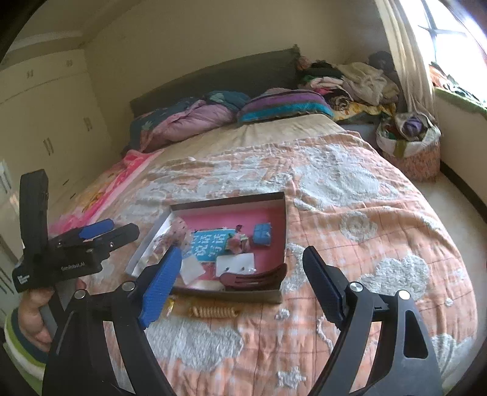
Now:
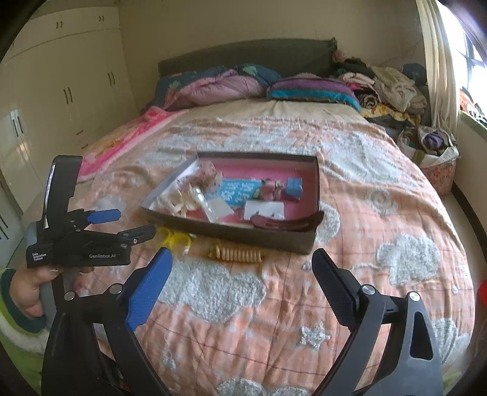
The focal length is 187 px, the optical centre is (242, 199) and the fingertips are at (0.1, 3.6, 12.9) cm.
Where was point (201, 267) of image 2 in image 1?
[186, 324]
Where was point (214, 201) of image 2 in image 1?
[187, 261]
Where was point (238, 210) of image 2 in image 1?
[210, 267]
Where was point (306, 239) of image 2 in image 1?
[273, 294]
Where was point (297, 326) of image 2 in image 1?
[274, 371]
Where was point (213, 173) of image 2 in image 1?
[184, 231]
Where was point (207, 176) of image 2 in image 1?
[178, 234]
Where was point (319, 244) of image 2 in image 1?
[291, 292]
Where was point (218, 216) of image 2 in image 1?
[192, 278]
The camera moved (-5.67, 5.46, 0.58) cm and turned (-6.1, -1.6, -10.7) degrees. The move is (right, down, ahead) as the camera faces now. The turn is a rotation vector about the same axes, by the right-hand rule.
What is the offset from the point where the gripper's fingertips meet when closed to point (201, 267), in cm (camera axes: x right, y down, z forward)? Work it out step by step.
Match in image 1: (186, 324)
Lens distortion: too large to triangulate
Depth by eye ≈ 25.2 cm
Right of the camera ≈ -5.8 cm
Down from the camera ≈ 9.7 cm
From the fingertips = (right, down, depth) - fingertips = (-5.8, 9.7, 25.2) - (0.1, 3.6, 12.9) = (-5.9, 6.1, 12.3) cm
Between the fingers? no
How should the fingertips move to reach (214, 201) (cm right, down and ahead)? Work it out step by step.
Match in image 1: (187, 261)
Lens distortion: too large to triangulate
Depth by eye ≈ 31.9 cm
Right of the camera = (x - centre x) * depth / focal length = (214 - 242) * 31.9 / 187 = -4.8 cm
Down from the camera = (y - centre y) * depth / focal length = (201 - 199) * 31.9 / 187 = 0.3 cm
From the fingertips = (right, down, depth) - fingertips = (-4.8, 0.3, 31.9) - (0.1, 3.6, 12.9) = (-4.9, -3.3, 19.0) cm
Between the fingers? no
